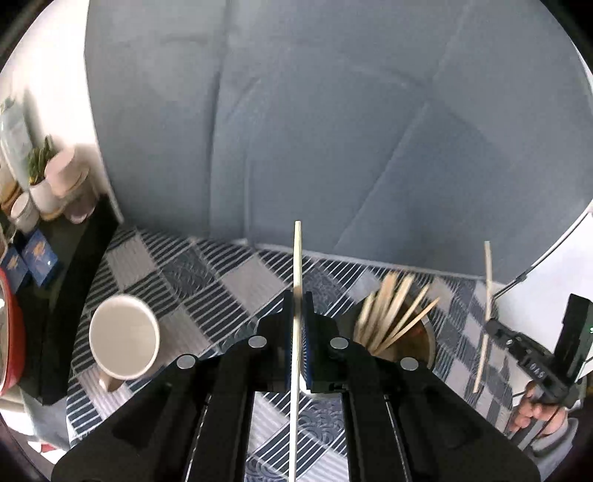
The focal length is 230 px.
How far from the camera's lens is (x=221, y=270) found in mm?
349

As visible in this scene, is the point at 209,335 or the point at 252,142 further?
the point at 209,335

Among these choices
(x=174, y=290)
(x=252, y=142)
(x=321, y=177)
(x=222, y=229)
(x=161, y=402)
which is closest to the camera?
(x=161, y=402)

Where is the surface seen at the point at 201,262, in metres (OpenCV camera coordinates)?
(-0.150, 0.029, 0.346)

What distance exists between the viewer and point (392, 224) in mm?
333

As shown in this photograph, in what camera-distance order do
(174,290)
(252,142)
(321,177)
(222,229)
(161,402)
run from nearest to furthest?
(161,402) → (252,142) → (321,177) → (174,290) → (222,229)

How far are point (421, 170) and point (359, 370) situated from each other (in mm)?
266

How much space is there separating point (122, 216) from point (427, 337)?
498 millimetres

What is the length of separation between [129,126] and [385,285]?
0.34 m

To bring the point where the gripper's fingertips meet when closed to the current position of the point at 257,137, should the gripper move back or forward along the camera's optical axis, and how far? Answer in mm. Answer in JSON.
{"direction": "forward", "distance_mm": 97}

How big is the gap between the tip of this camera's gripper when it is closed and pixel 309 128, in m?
0.18

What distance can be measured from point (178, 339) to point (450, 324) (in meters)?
0.54

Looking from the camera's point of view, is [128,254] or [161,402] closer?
[161,402]

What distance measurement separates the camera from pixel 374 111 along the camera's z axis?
19.4 centimetres

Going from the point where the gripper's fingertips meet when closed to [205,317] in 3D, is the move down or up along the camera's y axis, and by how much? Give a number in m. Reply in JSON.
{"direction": "down", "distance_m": 0.070}

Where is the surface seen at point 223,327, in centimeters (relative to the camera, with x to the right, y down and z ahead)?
(-10.0, 11.7, 29.8)

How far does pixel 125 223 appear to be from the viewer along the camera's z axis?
34.0cm

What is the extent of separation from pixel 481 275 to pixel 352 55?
636mm

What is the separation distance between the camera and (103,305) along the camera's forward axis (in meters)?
0.20

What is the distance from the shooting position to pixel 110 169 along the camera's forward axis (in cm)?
24.5

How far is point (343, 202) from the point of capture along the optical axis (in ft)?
0.99

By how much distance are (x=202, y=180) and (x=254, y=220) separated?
9.9 centimetres

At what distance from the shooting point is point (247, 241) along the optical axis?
38.0 cm

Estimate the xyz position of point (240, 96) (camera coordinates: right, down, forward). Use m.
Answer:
(-0.053, -0.146, 0.186)

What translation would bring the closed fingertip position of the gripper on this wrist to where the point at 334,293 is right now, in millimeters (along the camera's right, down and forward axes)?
(68, 48, 250)

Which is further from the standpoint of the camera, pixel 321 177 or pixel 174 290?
pixel 174 290

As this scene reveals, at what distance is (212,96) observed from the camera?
0.604ft
